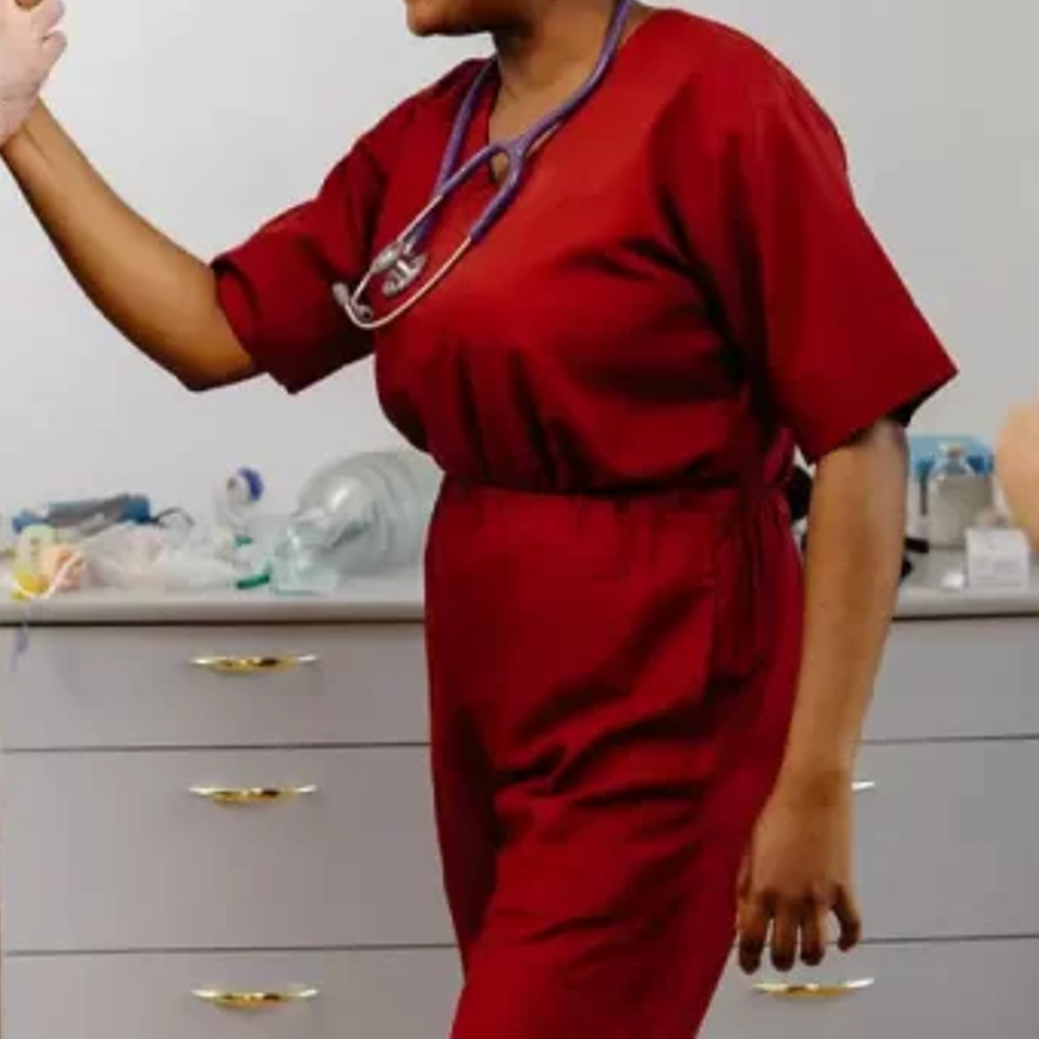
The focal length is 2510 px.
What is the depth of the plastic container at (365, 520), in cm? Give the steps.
Opposite edges: (276, 542), (436, 502)
Real span ≈ 18.9 cm
Span in pixels = sqrt((436 - 276)^2 + (542 - 502)^2) = 165 px
Distance from the camera = focal length * real span / span in pixels = 2510 * 18.9 / 165 = 287.5 cm
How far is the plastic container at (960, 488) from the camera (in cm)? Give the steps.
Opposite edges: (956, 441), (956, 550)
Real span ≈ 12.6 cm
Span in pixels = 550 - 441 = 109 px
Distance from the camera = focal length * real span / span in pixels = 2510 * 12.6 / 109 = 290.1 cm
